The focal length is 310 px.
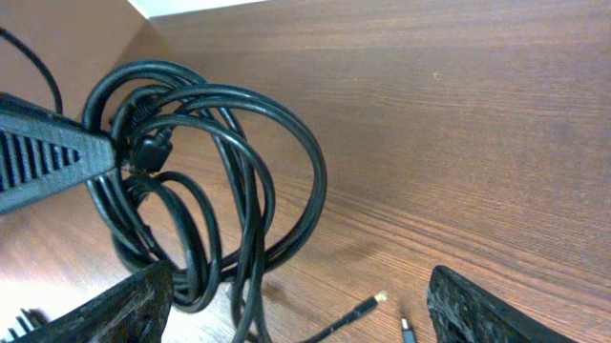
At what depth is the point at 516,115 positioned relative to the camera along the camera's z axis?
33.4 centimetres

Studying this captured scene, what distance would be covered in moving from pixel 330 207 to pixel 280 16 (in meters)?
0.443

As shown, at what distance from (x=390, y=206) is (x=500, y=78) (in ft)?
0.656

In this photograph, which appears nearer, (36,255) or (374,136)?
(374,136)

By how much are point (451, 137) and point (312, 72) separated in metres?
0.250

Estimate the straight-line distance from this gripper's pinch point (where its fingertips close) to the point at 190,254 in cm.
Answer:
8.5

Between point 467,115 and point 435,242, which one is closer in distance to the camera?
point 435,242

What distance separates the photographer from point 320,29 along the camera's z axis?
0.553 metres

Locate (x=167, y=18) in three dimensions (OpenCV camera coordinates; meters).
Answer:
(-0.391, -0.438, 0.888)

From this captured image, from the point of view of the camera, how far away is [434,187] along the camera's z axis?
33.8cm

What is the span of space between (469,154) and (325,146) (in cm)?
17.8

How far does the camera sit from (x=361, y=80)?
455 millimetres

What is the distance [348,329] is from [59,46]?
96.0 cm

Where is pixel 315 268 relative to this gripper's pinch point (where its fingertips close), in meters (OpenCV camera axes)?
(0.015, 0.079, 0.262)

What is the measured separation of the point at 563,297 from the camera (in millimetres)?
252

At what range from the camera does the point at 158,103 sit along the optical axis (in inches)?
5.73

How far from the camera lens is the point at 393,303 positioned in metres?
0.305

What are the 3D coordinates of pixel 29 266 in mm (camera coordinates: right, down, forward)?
(-557, 197, 625)

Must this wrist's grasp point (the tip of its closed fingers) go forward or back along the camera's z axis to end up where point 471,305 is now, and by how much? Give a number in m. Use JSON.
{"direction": "back", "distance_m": 0.023}

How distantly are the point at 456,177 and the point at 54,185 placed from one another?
339mm

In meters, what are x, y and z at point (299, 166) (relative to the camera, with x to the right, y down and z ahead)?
(-0.005, -0.005, 0.434)

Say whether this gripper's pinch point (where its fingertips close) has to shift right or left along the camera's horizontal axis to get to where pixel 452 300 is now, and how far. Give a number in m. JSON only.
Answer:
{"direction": "right", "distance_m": 0.039}

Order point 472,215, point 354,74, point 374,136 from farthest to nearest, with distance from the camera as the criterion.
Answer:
1. point 354,74
2. point 374,136
3. point 472,215

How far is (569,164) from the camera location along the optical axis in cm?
29.2

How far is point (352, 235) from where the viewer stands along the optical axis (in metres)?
0.355

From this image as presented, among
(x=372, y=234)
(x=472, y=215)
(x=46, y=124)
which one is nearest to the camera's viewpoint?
(x=46, y=124)

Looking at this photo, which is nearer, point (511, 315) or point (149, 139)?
point (511, 315)
